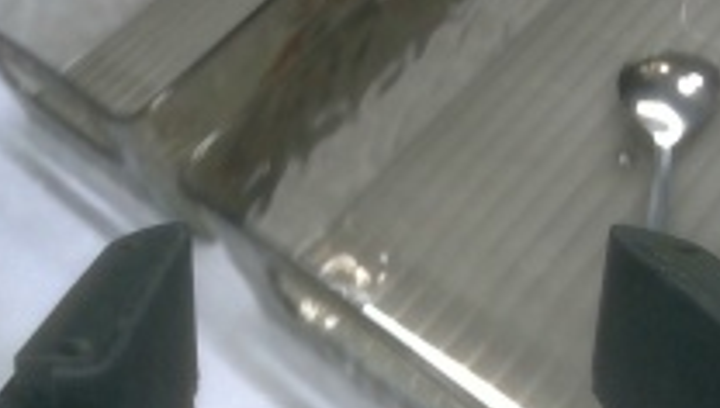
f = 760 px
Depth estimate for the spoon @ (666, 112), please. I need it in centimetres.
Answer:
The depth is 29.3 centimetres.
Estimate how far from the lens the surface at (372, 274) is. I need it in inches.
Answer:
Estimated at 10.9 inches.
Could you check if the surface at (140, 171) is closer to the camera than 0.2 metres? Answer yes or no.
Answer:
No
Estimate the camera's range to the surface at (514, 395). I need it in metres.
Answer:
Around 0.240 metres.
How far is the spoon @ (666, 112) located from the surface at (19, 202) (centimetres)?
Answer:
Close to 27.7 centimetres.
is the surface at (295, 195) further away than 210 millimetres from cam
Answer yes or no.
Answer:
Yes
